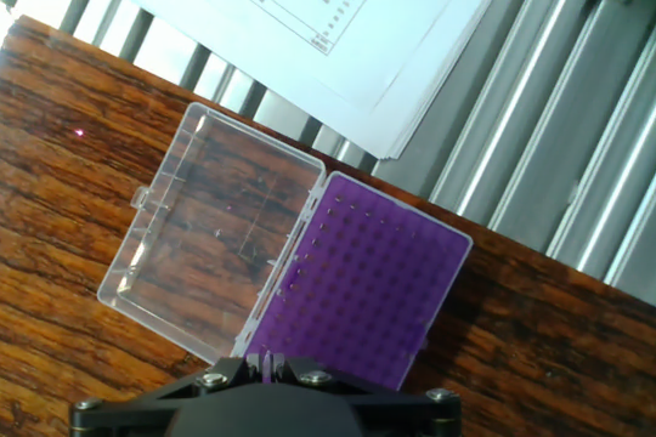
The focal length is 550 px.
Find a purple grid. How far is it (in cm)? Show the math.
Position in the image: (367, 278)
Opposite edges: (292, 262), (428, 328)
Size in pixels = √((428 - 292)² + (328 - 262)²) = 151 px
Real size ≈ 7.9 cm
Depth = focal length · real size / size in pixels = 550 · 7.9 / 151 = 28.8 cm
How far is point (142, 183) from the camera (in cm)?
33.3
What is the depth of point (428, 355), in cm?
33.4
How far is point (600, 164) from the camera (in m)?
0.34
